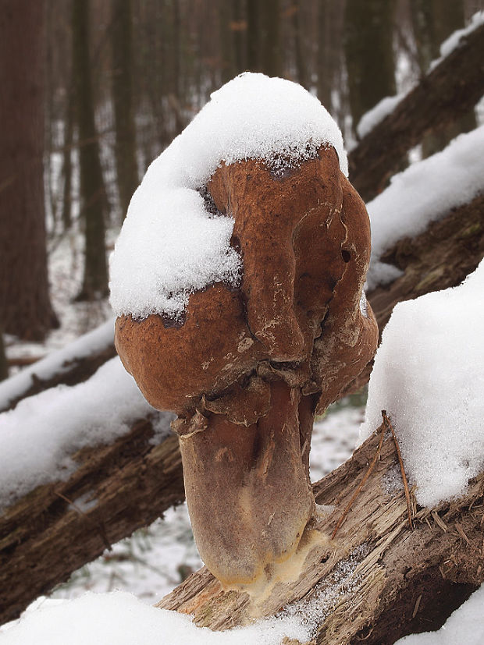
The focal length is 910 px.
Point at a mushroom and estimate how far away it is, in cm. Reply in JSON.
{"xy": [262, 356], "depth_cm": 18.0}
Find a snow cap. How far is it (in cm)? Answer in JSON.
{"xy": [180, 178], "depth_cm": 18.9}
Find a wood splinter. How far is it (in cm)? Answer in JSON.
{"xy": [370, 469], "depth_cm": 20.5}
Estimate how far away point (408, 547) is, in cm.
19.0
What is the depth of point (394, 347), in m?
0.214
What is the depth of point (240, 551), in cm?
19.0
